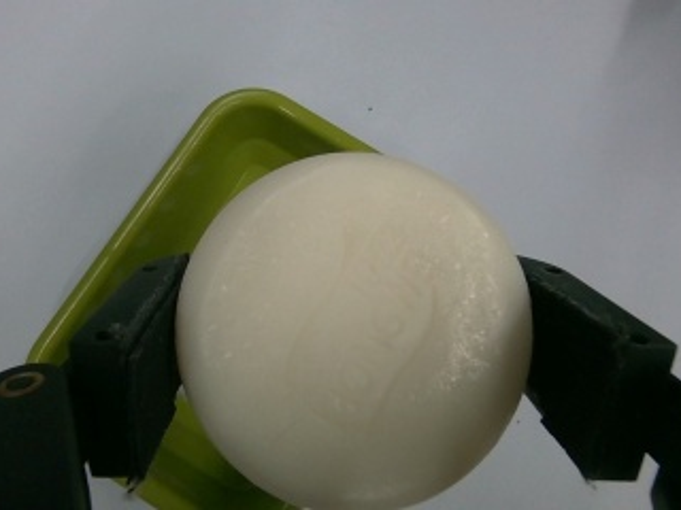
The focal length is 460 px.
sensor-to-surface at (79, 66) distance = 189 mm
camera-to-surface at (264, 302) distance = 75 mm
the surface at (411, 75) depth = 210 mm
more distant of the surface at (492, 277) / the surface at (277, 77) = The surface at (277, 77)
nearer of the surface at (22, 315) and the surface at (39, 355) = The surface at (39, 355)
Euclidean distance the surface at (264, 302) to the surface at (277, 77) = 153 mm
3D dist the surface at (411, 75) to the surface at (22, 315) = 189 mm
measured distance the surface at (492, 277) to the surface at (79, 66) = 195 mm
